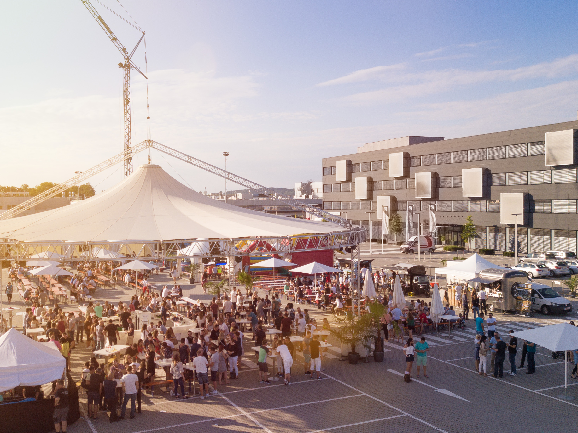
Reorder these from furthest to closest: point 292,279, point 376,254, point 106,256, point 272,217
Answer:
point 376,254, point 292,279, point 272,217, point 106,256

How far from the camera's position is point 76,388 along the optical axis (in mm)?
11614

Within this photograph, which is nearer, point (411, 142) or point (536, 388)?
point (536, 388)

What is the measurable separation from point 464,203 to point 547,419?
4730cm

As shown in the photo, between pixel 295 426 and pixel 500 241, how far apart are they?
156 ft

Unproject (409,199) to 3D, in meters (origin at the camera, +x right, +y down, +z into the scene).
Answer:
(15.74, -2.20, 63.47)

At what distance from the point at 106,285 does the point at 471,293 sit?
24569mm

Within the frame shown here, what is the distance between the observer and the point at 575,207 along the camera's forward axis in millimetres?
45385

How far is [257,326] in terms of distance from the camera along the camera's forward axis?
745 inches

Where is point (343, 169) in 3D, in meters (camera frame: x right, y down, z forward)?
(8.15, -7.20, 72.58)

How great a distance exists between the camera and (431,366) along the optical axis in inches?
632

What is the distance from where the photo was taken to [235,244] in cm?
1916

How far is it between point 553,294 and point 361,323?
1304 cm

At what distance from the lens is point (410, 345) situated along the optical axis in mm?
14368

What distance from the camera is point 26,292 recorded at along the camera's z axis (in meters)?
26.3

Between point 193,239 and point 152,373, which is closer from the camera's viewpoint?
point 152,373

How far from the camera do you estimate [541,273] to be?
3527cm

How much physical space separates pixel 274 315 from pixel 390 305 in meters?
5.79

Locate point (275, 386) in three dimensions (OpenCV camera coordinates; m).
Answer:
(-0.43, 5.11, 14.25)

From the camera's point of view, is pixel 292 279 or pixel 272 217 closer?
pixel 272 217

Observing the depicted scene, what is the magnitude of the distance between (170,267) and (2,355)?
3187cm

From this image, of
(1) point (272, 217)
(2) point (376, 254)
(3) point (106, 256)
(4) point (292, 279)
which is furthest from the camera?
(2) point (376, 254)

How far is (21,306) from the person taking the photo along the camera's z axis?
26284 millimetres
